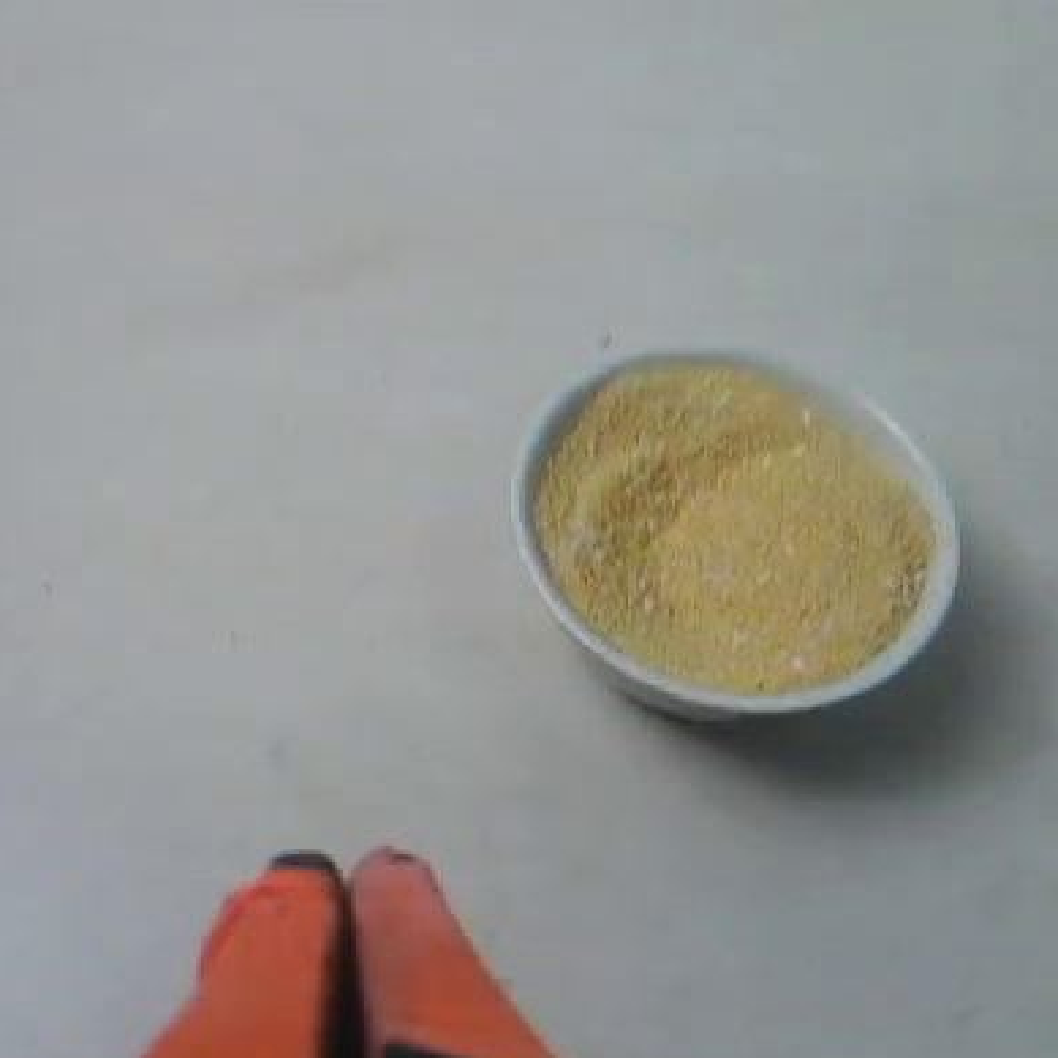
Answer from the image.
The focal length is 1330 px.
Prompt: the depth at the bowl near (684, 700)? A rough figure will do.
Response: 36 centimetres.

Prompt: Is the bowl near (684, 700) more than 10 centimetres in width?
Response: Yes.

